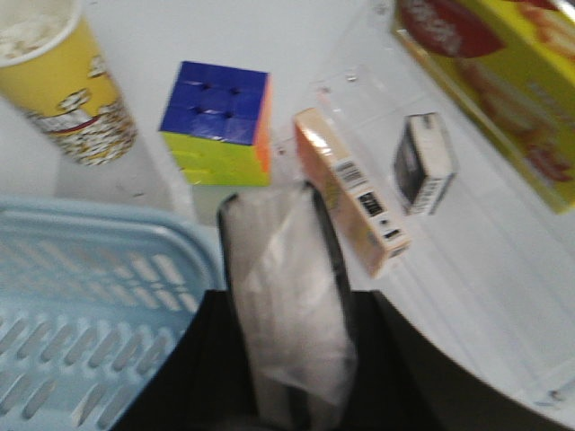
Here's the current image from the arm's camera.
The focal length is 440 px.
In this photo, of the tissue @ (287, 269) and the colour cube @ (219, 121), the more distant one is the colour cube.
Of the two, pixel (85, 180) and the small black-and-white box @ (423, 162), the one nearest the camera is the small black-and-white box @ (423, 162).
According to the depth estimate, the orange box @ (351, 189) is 37.7 cm from the camera.
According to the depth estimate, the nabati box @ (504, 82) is 28.7 cm from the camera.
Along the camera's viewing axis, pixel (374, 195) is 37.4 cm out.
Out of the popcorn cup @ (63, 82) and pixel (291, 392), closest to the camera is pixel (291, 392).
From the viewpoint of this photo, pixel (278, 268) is 10.1 cm away.
